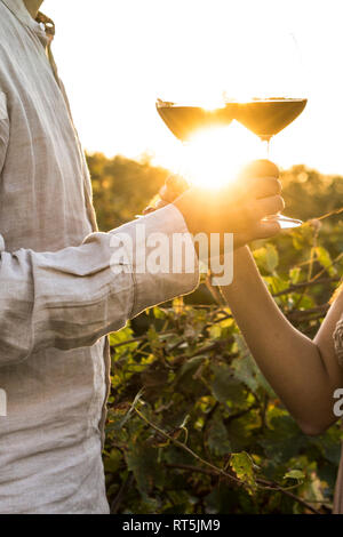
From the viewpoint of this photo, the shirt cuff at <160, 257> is 93.8 centimetres away.
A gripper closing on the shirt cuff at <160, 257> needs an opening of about 6.7 centimetres.
